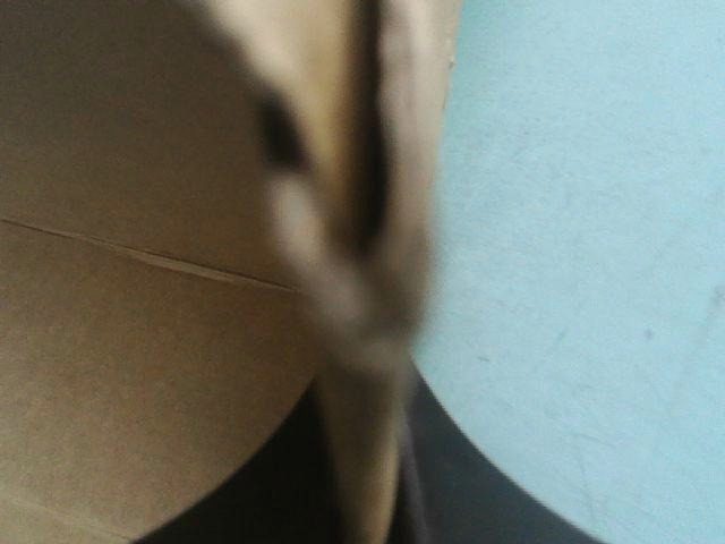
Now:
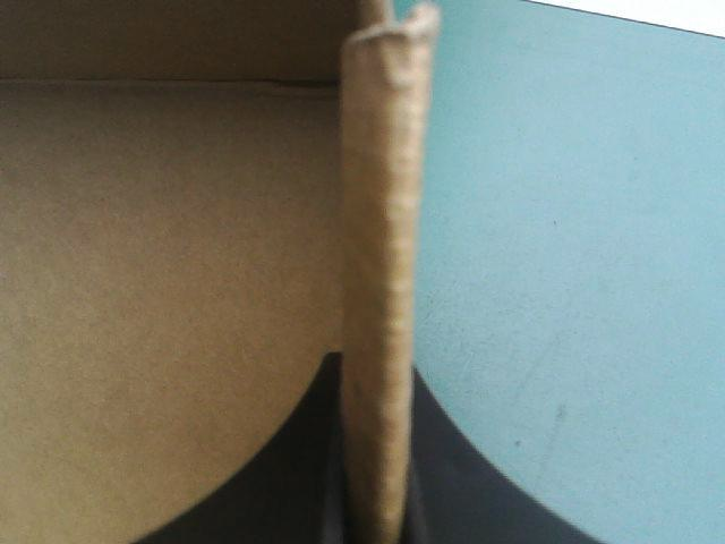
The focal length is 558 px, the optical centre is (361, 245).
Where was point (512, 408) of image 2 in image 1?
[643, 286]
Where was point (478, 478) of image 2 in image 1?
on the gripper
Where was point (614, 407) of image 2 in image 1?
out of view
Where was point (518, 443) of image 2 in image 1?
[650, 334]
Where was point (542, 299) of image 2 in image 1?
[695, 140]
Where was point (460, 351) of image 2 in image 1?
[567, 202]
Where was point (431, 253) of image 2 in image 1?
[531, 67]
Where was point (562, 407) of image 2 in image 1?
[720, 290]
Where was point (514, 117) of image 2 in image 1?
out of view
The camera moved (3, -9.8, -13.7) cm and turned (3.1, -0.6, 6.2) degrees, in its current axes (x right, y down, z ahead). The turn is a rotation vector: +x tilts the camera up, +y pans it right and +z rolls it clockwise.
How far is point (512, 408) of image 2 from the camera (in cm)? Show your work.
In image 1: (643, 286)
Lens distortion: small
With the camera's turn undone = (643, 286) rotated by (-3.1, 0.6, -6.2) degrees = (656, 285)
Shift in x = 656 - 512 = 144 px
Pixels from centre = 656 - 361 = 295 px
Depth = (focal length * move right - pixels from centre * move ahead) / shift = (558 * 3 - 295 * (-13.7)) / 144 = (1674 - (-4041.5)) / 144 = 5715.5 / 144 = 39.7 cm
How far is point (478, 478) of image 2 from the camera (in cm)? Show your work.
In image 1: it moves with the camera, so can't triangulate
Depth: about 7.5 cm
